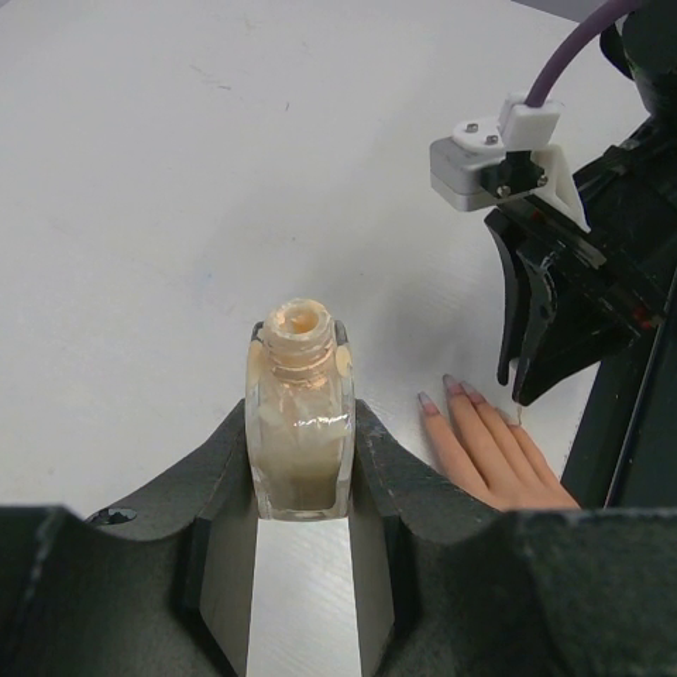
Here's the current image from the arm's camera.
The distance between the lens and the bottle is 4.5 in.
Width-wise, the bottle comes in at 0.9 in.
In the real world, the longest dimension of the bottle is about 2.0 in.
